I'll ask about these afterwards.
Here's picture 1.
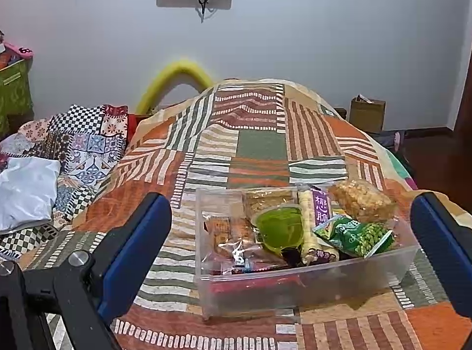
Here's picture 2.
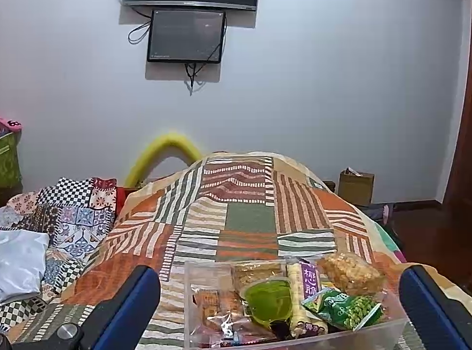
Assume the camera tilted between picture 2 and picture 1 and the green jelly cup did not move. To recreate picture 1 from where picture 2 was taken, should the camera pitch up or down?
Down.
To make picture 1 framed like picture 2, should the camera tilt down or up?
Up.
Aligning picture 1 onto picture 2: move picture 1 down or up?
Down.
